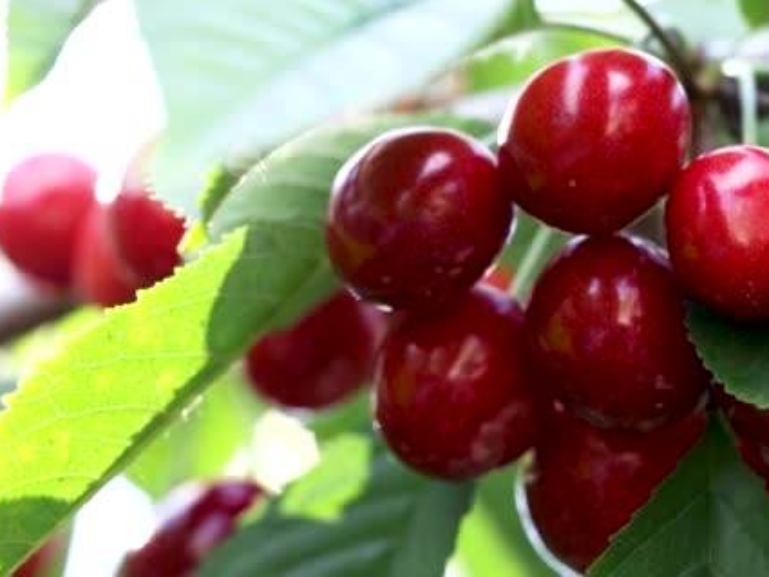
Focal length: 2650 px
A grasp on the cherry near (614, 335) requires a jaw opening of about 2.4 centimetres.
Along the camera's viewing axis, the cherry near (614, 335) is 31.2 centimetres out.
